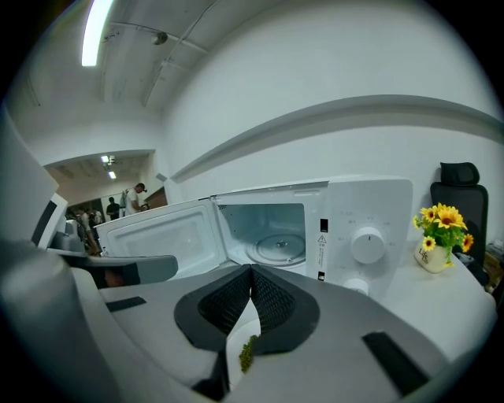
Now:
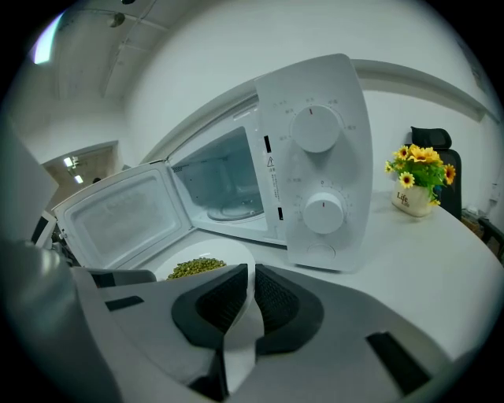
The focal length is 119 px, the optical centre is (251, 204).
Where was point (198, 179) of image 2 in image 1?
[238, 214]
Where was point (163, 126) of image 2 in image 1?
[201, 145]
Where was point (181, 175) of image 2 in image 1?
[224, 212]
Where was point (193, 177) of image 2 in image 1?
[233, 212]
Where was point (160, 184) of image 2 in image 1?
[205, 219]
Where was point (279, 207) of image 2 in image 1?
[320, 271]
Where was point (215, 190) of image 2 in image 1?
[251, 224]
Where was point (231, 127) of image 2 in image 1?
[291, 201]
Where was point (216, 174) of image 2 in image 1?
[253, 209]
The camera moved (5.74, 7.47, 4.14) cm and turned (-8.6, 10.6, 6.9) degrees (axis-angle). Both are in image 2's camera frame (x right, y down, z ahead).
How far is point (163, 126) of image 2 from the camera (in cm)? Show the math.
Same point in image 1: (201, 145)
Lens distortion: too large to triangulate
Depth ≈ 102.2 cm
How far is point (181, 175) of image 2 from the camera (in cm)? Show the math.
Same point in image 1: (224, 212)
Lens distortion: too large to triangulate
Depth ≈ 34.1 cm
